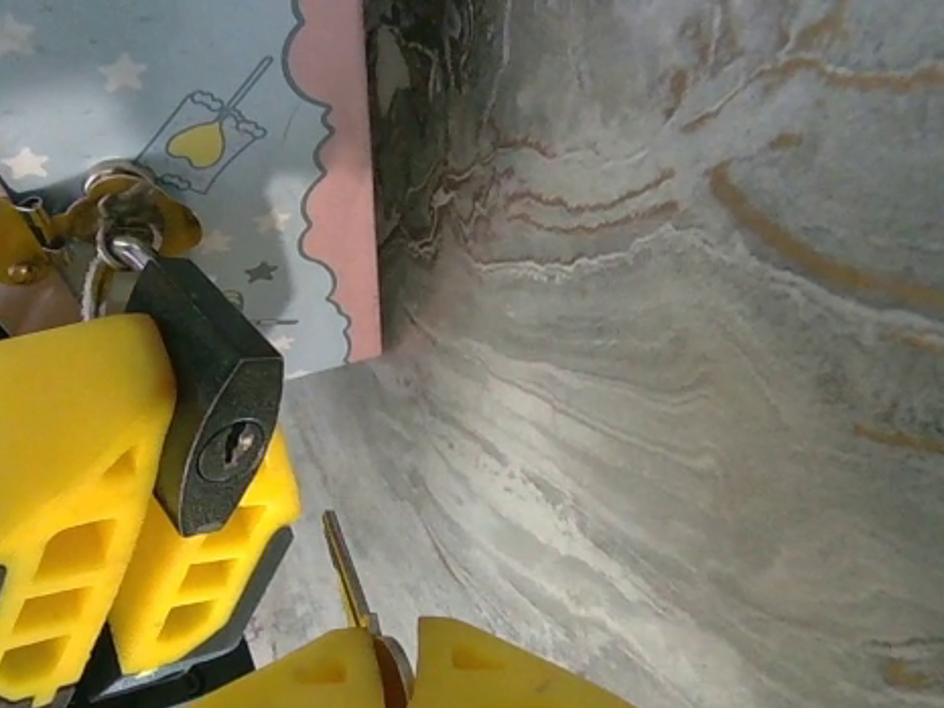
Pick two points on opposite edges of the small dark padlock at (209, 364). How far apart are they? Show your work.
Physical span ~ 3.9 cm
Opposite edges: (196, 267), (231, 514)
Span in pixels = sqrt((231 - 196)**2 + (514 - 267)**2) = 249 px
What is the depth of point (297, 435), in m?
0.373
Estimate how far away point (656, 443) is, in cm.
9.9
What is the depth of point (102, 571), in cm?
11.9
